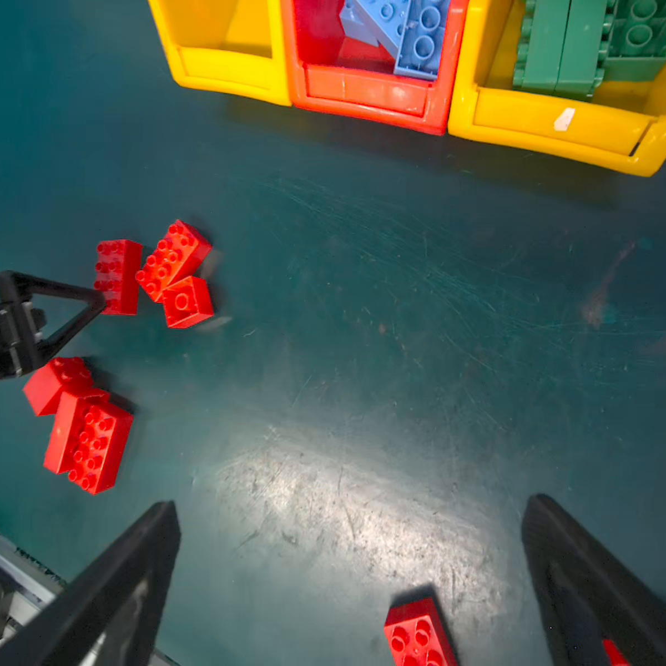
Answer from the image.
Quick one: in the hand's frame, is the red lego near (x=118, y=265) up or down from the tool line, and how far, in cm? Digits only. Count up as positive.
-2.7
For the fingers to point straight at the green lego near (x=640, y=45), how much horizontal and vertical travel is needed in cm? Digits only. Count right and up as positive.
[18.3, 12.0]
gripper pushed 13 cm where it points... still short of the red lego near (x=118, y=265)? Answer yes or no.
yes
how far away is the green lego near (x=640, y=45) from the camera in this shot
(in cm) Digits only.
22.0
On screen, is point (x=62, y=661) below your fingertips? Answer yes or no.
yes
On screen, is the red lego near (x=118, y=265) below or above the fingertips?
above
